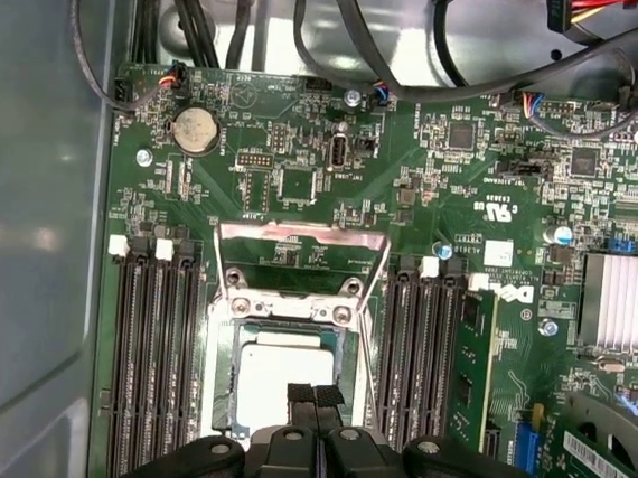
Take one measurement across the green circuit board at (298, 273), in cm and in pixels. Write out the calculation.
True size ≈ 22.5 cm
Edge pixels: (103, 273), (583, 273)
Apparent size = 583 - 103 = 480 px
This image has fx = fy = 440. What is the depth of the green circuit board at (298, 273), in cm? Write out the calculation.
Distance = focal length * true size / apparent size = 440 * 22.5 / 480 = 20.6 cm
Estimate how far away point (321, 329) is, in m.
0.203
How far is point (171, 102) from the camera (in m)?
0.207
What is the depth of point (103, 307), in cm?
20.7
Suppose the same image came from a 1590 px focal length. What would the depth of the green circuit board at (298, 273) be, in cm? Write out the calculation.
Distance = focal length * true size / apparent size = 1590 * 22.5 / 480 = 74.5 cm
